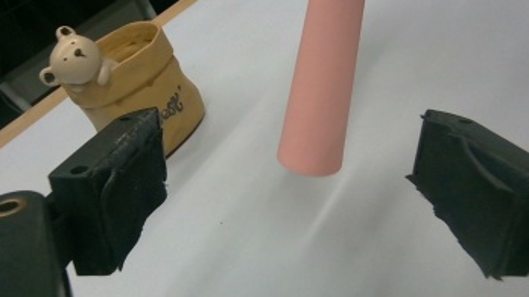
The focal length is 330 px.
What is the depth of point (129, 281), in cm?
18.4
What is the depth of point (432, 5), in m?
0.288
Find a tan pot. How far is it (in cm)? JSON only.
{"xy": [148, 84], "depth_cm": 21.6}
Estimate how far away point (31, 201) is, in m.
0.067
